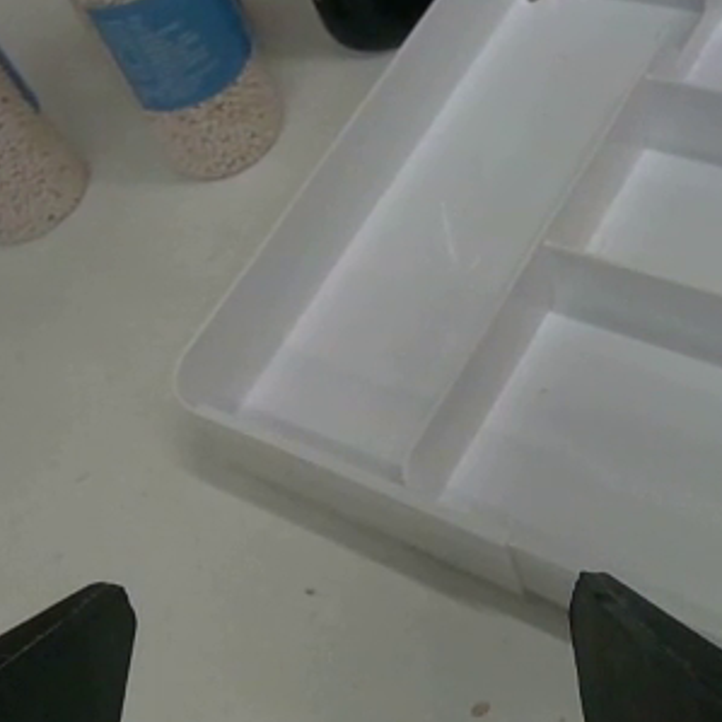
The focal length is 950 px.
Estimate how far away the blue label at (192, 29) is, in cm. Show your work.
Real size ≈ 5.2 cm
Opposite edges: (123, 70), (236, 4)
Apparent size = √((236 - 123)² + (70 - 4)²) = 131 px
Distance from the camera = focal length × real size / apparent size = 950 × 5.2 / 131 = 37.7 cm
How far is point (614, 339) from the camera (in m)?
0.33
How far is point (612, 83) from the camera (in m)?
0.39
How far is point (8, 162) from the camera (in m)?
0.41
